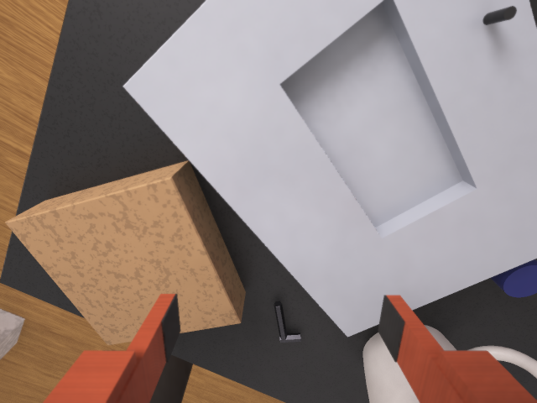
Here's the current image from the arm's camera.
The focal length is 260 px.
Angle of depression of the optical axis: 64 deg
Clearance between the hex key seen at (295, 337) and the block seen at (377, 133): 0.035 m
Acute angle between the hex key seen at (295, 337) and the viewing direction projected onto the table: 13 deg
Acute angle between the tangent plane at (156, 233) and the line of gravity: 90 deg
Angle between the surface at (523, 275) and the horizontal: 0 deg
